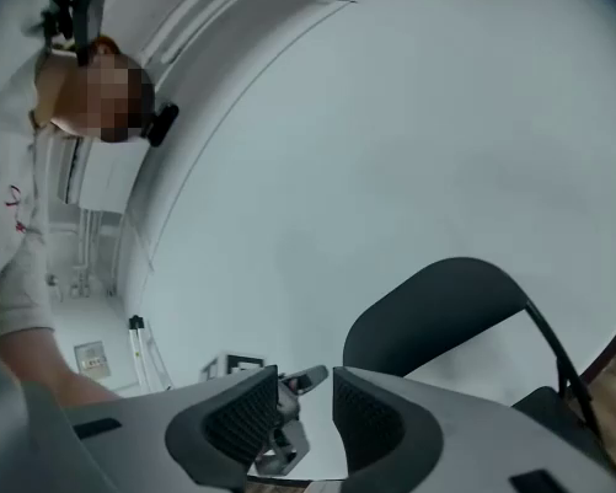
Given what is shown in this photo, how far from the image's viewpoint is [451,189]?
47.8cm

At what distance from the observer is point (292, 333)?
0.659m

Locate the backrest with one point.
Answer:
[444, 315]

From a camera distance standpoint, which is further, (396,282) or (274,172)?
(274,172)

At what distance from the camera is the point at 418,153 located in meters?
0.525

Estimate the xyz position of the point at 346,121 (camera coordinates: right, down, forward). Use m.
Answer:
(0.144, -0.470, 0.638)

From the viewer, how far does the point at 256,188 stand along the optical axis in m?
0.793

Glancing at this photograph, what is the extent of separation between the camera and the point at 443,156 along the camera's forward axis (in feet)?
1.612

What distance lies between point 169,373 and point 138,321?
58.5 centimetres

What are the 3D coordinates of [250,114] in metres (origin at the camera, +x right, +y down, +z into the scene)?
(-0.289, -0.696, 0.862)

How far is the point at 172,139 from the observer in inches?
50.08

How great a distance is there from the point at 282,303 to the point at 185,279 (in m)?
0.748

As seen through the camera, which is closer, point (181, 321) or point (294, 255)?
point (294, 255)

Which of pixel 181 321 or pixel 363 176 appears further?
pixel 181 321

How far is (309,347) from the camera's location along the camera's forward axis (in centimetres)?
62.2

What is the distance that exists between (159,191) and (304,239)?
1.449m

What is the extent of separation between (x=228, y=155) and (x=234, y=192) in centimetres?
23.6

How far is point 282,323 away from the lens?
681 mm
